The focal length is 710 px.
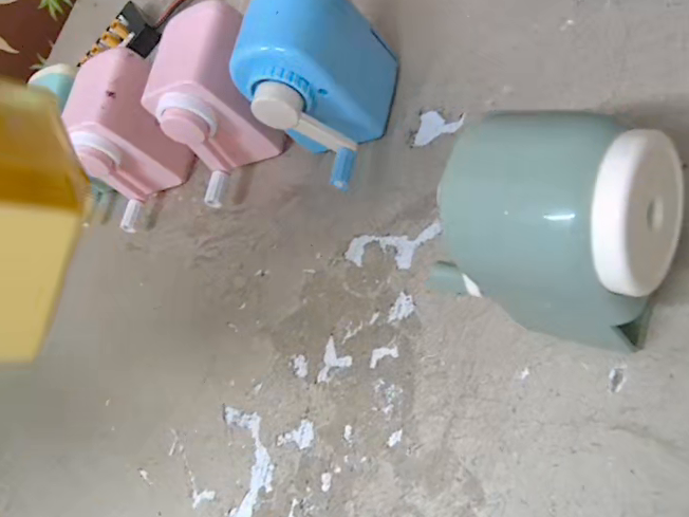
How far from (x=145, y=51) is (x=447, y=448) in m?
0.485

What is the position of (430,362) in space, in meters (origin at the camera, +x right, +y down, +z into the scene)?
(0.040, 0.043, 0.319)

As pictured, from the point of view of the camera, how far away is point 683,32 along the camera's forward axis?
304 millimetres

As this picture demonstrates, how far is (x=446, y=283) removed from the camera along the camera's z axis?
0.970ft

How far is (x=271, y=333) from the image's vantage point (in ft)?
1.289

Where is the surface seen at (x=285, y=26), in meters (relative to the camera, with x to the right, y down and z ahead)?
(-0.028, -0.109, 0.358)

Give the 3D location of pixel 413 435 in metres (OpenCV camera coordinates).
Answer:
(0.031, 0.071, 0.308)

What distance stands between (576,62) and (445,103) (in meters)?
0.075

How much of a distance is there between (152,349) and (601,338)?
0.966 feet

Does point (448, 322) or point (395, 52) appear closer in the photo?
point (448, 322)

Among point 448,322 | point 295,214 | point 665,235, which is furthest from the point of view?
point 295,214

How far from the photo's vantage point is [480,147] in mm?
233

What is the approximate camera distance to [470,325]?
31.2cm

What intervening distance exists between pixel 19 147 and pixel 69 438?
33.4 cm

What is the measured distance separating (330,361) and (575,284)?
165mm

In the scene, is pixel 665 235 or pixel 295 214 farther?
pixel 295 214

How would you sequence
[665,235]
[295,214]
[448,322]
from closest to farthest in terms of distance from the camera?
[665,235] < [448,322] < [295,214]

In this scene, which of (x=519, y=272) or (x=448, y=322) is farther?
(x=448, y=322)

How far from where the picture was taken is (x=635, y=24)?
1.059ft

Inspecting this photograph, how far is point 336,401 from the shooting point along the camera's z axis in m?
0.345

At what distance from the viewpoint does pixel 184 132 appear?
42.7 cm

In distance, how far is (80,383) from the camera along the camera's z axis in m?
0.491

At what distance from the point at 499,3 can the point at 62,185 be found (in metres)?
0.282
